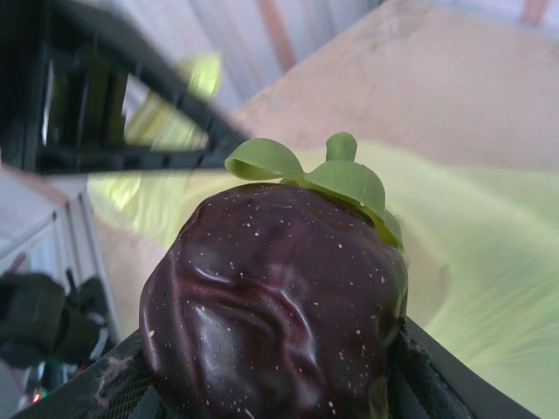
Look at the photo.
1. Hey, which is nearer the camera, point x=24, y=103 or the mangosteen @ x=271, y=305?
The mangosteen @ x=271, y=305
2. What depth does the camera see point x=341, y=129 at? Report lengths in millimeters.
Around 513 millimeters
